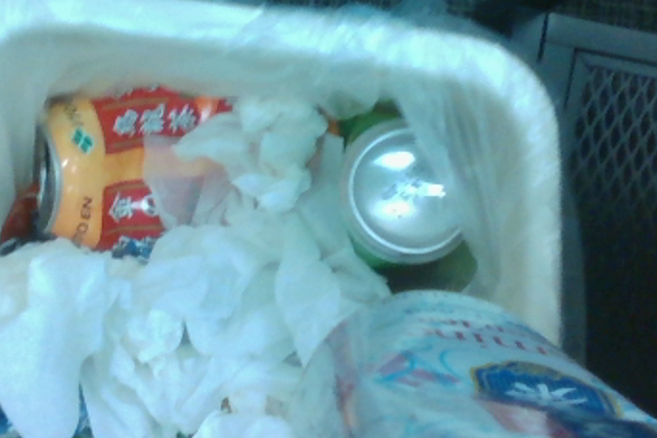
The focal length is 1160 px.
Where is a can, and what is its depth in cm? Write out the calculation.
Position in the image: (402, 196)
Edge pixels: (380, 121), (419, 261)
Apparent size = √((419 − 380)² + (261 − 121)²) = 145 px
True size ≈ 5.5 cm
Depth = focal length × true size ÷ apparent size = 1160 × 5.5 ÷ 145 = 44.0 cm
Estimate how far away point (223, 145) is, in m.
0.498
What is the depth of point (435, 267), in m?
0.457
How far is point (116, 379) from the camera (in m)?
0.482
